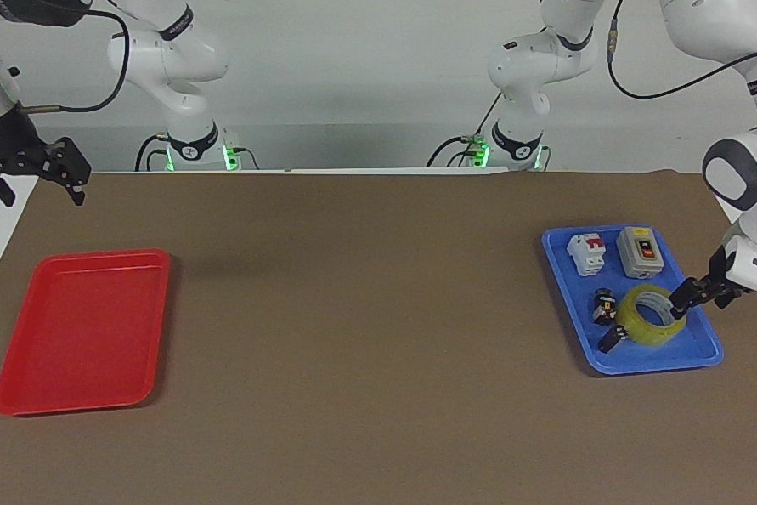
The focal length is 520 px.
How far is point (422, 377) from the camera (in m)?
0.94
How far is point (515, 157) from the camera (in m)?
1.32
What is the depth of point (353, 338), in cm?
98.9
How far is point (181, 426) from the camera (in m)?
0.88
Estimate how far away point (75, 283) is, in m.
1.04
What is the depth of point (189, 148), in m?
1.27
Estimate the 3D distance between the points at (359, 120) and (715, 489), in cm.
148.9
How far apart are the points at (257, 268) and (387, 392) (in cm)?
37.7
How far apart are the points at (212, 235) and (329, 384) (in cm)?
43.4
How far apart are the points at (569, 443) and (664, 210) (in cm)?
64.0
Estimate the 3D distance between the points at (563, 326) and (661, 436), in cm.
24.2
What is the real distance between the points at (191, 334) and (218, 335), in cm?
5.1
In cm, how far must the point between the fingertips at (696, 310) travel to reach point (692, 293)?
11.5
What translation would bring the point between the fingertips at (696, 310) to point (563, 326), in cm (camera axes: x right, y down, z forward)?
-20.9, 3.6, 7.1
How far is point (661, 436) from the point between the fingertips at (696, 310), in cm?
23.3
